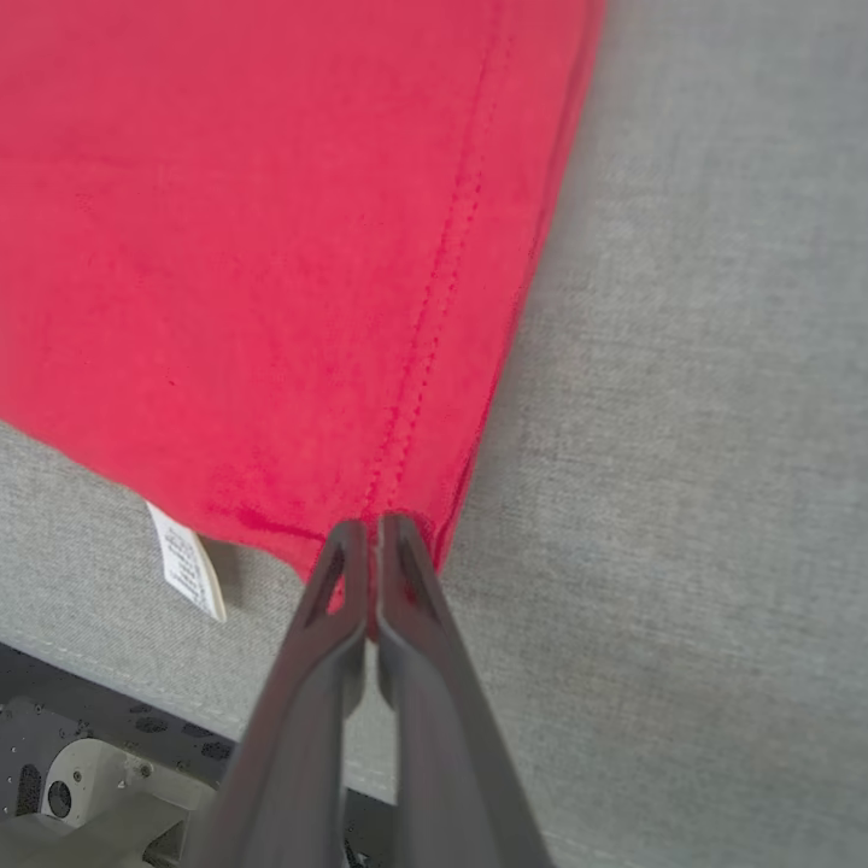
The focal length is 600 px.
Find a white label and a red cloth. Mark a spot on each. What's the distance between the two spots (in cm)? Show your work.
White label: at (185, 558), depth ~ 14.2 cm
Red cloth: at (168, 215), depth ~ 14.0 cm
Difference across the image ~ 8.1 cm
Depth difference = 14.2 - 14.0 = 0.2 cm
Straight-line distance = sqrt(difference across the image**2 + depth difference**2) = sqrt(8.1**2 + 0.2**2) = 8.1 cm
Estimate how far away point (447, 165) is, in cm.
11.9
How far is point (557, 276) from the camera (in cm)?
11.5
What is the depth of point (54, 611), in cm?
16.1
